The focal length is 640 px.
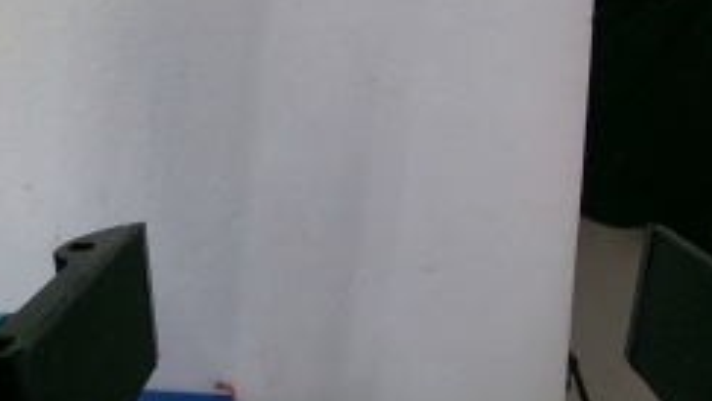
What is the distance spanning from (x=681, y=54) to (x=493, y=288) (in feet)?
0.672

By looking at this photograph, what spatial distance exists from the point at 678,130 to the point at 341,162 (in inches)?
8.80

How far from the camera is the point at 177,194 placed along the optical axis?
265mm

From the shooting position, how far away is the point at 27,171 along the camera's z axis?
265 millimetres

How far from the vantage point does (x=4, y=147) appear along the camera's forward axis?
26.4cm

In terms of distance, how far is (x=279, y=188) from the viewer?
0.872 feet

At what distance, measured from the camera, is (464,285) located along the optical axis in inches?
10.48

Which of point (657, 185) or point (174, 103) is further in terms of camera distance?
point (657, 185)

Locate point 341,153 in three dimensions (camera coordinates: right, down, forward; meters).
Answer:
(-0.006, -0.019, 0.266)

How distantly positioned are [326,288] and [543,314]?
9.2cm

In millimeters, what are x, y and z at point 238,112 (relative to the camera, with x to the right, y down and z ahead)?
(-49, -36, 266)

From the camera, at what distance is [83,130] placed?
0.265m

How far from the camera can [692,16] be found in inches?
14.80

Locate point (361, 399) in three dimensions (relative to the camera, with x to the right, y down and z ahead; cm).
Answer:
(0.2, 8.5, 26.6)

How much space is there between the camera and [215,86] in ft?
0.871

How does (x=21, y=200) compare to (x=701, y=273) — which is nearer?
(x=701, y=273)

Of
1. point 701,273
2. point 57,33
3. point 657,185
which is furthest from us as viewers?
point 657,185

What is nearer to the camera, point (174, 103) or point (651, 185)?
point (174, 103)

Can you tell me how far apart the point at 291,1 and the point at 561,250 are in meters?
0.152

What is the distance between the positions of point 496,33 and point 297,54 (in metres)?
0.082

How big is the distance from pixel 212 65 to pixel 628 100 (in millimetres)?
248

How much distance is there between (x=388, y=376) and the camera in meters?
0.266

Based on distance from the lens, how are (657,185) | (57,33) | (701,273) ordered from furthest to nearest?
(657,185) > (57,33) > (701,273)
